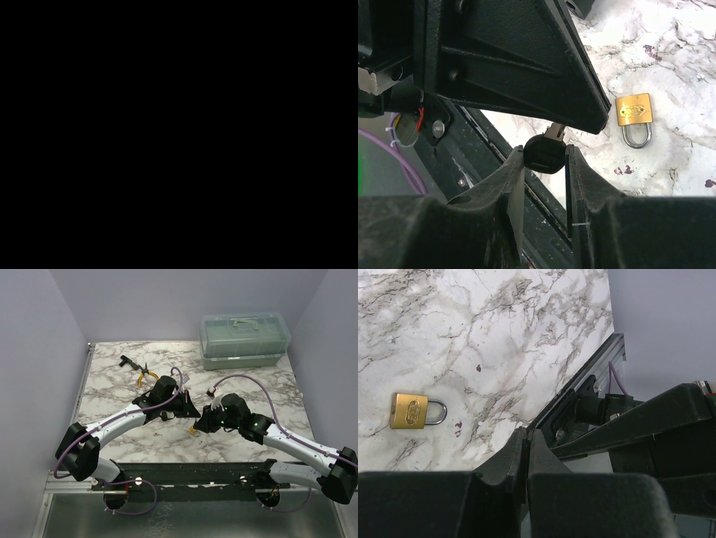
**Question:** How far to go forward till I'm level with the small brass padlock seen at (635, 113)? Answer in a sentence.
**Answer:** That'd be 9.3cm.

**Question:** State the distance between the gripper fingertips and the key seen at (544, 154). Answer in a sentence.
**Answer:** It measures 0.9cm.

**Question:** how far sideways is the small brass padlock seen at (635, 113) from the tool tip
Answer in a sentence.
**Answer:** It's 8.6cm to the right.

